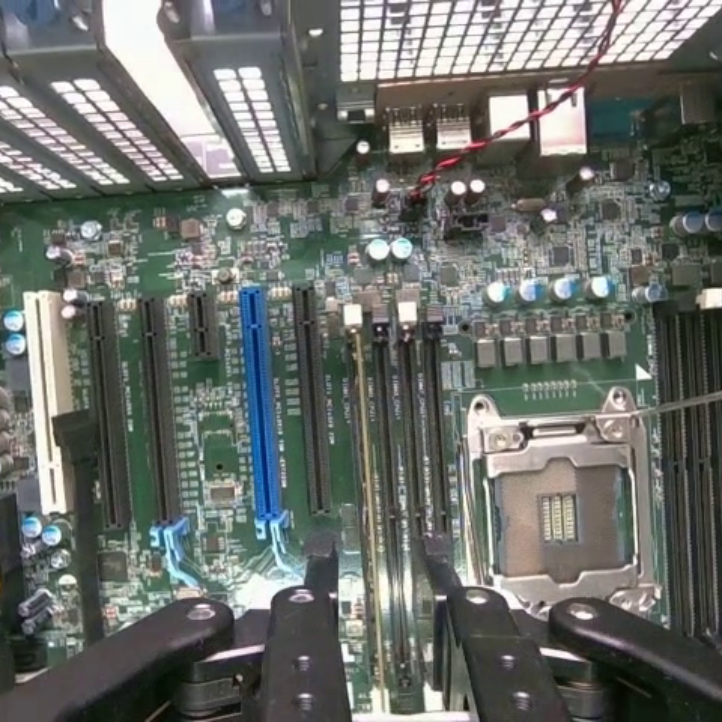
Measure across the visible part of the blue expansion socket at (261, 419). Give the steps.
Real span ≈ 9.2 cm
Edges: (251, 286), (270, 521)
Span in the image = √((270 − 251)² + (521 − 286)²) = 236 px
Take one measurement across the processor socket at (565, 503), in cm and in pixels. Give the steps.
Real span ≈ 6.7 cm
Edges: (487, 508), (651, 498)
Span in the image = √((651 − 487)² + (508 − 498)²) = 164 px
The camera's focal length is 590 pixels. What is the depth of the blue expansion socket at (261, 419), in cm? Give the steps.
Depth = focal length × real span / span in the image = 590 × 9.2 / 236 = 23.0 cm
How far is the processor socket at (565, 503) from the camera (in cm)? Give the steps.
Depth = focal length × real span / span in the image = 590 × 6.7 / 164 = 24.1 cm
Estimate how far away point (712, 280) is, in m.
0.235
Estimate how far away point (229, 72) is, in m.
0.145
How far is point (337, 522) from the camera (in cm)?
24.1
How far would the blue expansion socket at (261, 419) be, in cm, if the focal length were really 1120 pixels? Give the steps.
Depth = focal length × real span / span in the image = 1120 × 9.2 / 236 = 43.7 cm
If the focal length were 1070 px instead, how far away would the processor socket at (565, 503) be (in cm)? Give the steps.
Depth = focal length × real span / span in the image = 1070 × 6.7 / 164 = 43.7 cm
